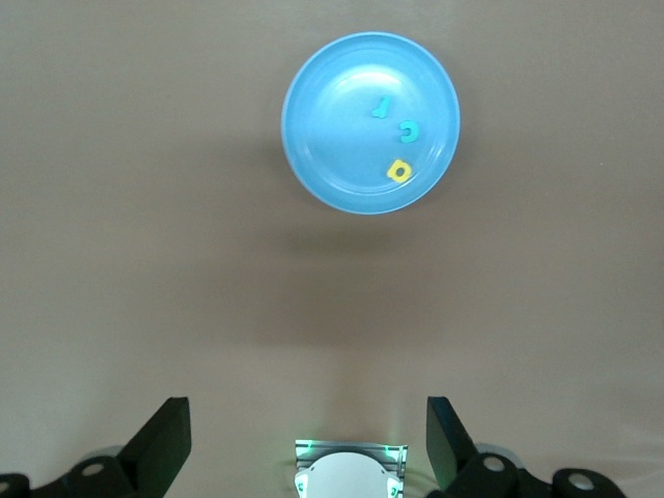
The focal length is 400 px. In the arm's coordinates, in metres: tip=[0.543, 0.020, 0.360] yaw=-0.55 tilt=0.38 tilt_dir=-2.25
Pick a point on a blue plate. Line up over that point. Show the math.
Blue plate: at (332, 135)
Going straight down, the gripper lands at: (340, 171)
Offset right in the image ≈ -0.009 m
Offset up in the image ≈ 0.041 m
Image right, in the arm's axes = (cos(yaw), sin(yaw)) = (cos(-0.55), sin(-0.55)) = (0.853, -0.523)
Image up, in the arm's axes = (-sin(yaw), cos(yaw)) = (0.523, 0.853)
Move = offset right × image right + offset up × image up = -0.009 × (0.853, -0.523) + 0.041 × (0.523, 0.853) = (0.014, 0.040) m
New position = tip + move = (0.543, 0.020) + (0.014, 0.040) = (0.557, 0.060) m
Distance to move = √(0.014² + 0.040²) = 0.042 m
Lined up before the move (within 0.02 m)? 0.042 ≥ 0.02, so no
